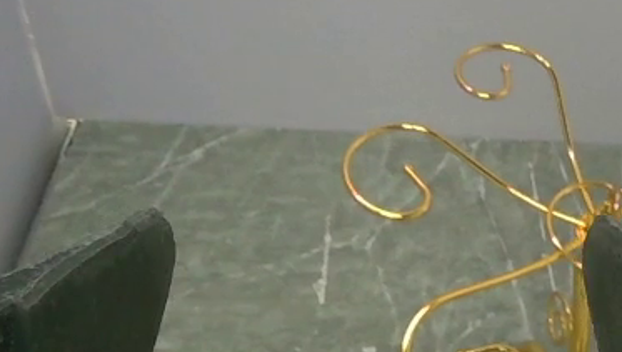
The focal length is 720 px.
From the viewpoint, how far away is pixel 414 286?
27.07 inches

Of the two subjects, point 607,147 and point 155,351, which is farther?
point 607,147

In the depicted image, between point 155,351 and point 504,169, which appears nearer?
point 155,351

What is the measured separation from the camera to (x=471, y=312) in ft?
2.194

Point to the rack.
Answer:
[581,224]

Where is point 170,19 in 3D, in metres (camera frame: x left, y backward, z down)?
(0.137, -0.732, -0.156)

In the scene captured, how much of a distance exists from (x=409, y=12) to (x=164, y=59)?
262 mm

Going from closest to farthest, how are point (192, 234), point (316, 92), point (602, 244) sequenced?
point (602, 244) < point (192, 234) < point (316, 92)

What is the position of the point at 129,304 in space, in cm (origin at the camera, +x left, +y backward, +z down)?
(3.1, -13.2, 2.2)

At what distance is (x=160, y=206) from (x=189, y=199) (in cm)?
2.9

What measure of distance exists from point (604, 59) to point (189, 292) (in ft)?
1.567

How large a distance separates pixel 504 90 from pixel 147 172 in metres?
0.386

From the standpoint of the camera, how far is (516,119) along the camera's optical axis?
0.795 meters

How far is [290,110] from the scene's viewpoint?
2.671ft

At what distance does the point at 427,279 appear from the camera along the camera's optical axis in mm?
693

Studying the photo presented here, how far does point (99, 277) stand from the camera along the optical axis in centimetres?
12.0

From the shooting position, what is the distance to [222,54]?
76.1 cm

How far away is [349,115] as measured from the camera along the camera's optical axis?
2.667 feet
